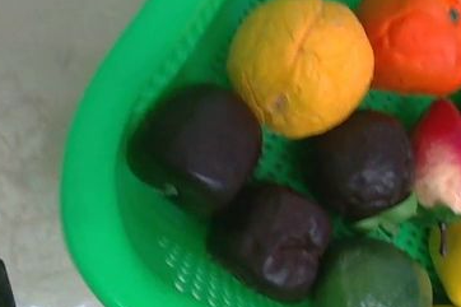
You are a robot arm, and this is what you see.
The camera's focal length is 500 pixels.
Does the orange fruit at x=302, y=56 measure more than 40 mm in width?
yes
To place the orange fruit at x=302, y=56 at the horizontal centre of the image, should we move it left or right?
left
